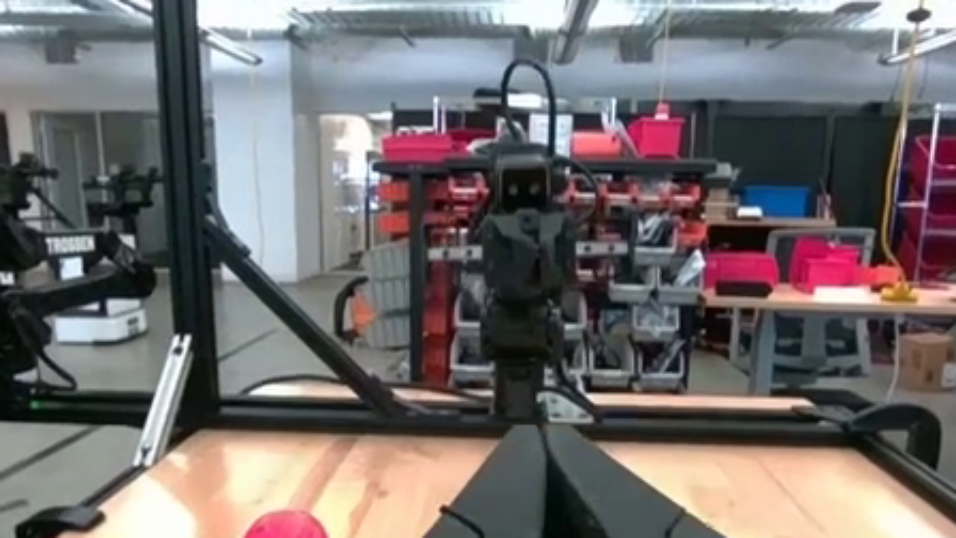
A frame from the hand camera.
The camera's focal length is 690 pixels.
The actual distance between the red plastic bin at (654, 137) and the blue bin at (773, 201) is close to 1.812 metres.
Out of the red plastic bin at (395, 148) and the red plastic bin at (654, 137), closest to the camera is the red plastic bin at (654, 137).
